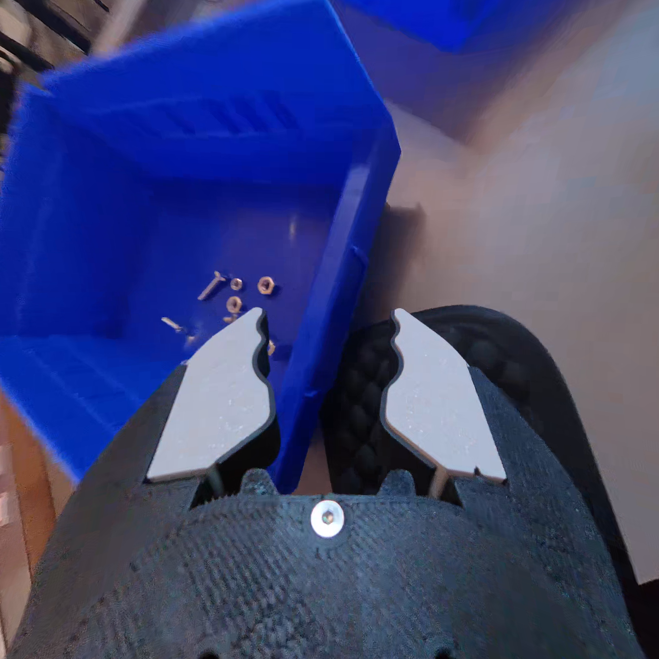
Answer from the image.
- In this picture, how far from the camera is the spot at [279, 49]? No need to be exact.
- Roughly 11 cm from the viewpoint.
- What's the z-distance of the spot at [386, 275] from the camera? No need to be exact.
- The spot at [386, 275] sits about 18 cm away.
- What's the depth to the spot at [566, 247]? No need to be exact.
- Roughly 14 cm.
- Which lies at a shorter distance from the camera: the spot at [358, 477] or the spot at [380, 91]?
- the spot at [358, 477]
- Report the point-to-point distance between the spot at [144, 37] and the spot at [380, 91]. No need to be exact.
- Just about 37 cm.
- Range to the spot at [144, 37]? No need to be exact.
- Roughly 35 cm.
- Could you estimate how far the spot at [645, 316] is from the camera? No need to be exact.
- That's 12 cm.
